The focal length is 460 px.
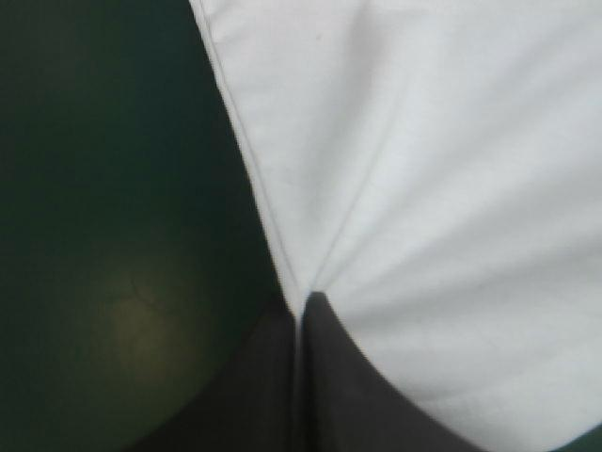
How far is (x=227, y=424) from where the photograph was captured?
0.211ft

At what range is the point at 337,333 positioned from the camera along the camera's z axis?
0.311ft

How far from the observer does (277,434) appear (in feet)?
0.206

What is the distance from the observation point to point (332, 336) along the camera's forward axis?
0.093 metres

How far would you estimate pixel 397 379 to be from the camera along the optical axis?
0.587ft

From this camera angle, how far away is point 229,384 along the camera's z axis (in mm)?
76

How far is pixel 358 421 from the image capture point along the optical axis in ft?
0.214

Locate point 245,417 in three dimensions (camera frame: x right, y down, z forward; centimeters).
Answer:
(-0.7, 3.0, 6.6)

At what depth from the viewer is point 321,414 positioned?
0.230 ft

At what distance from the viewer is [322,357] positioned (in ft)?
0.280

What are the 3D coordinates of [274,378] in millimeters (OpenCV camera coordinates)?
(-4, 30, 79)
